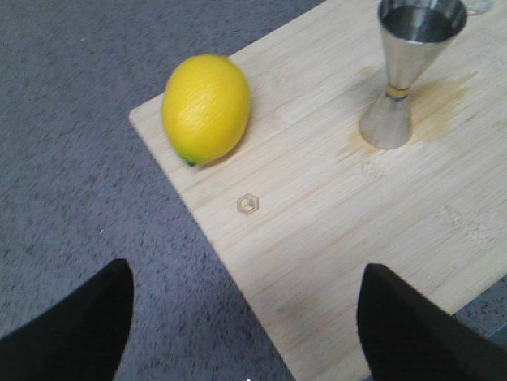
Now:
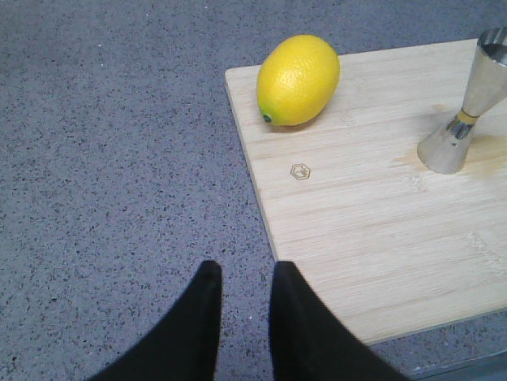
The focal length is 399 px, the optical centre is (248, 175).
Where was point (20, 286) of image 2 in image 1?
out of view
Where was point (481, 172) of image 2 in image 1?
[431, 131]
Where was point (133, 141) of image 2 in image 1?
[60, 231]
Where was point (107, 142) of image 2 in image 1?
[33, 243]
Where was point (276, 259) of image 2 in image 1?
[254, 313]
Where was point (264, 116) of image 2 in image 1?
[186, 161]
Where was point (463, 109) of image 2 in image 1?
[390, 84]
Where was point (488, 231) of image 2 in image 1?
[458, 198]
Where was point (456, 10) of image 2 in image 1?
out of view
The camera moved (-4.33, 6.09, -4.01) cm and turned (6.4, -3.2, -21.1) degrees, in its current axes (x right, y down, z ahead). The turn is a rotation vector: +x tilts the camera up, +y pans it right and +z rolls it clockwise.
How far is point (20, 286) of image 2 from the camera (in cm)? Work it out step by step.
Match in image 1: out of view, so can't triangulate
Depth ≈ 29.7 cm
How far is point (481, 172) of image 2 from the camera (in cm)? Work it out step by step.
Match in image 1: (431, 131)
Lens distortion: small
Without the rotation = (431, 131) rotated by (-6.4, 3.2, 21.1) degrees = (454, 249)
Shift in y = 249 - 172 = 77 px
Pixels from centre = 249 - 175 = 74 px
Depth = (focal length · move down - pixels from centre · move ahead) / shift = (399 · 6.09 - 74 · (-4.01)) / 77 = (2429.91 - (-296.74)) / 77 = 2726.65 / 77 = 35.4 cm
